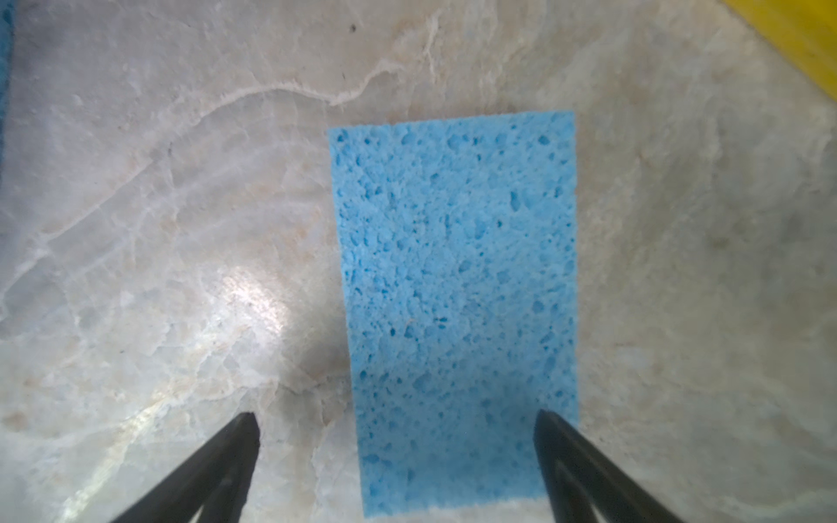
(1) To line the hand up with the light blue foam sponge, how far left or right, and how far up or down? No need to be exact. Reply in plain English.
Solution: Jog 19 mm right and 64 mm up.
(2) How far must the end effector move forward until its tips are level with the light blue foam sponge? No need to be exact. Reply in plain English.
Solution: Roughly 27 mm.
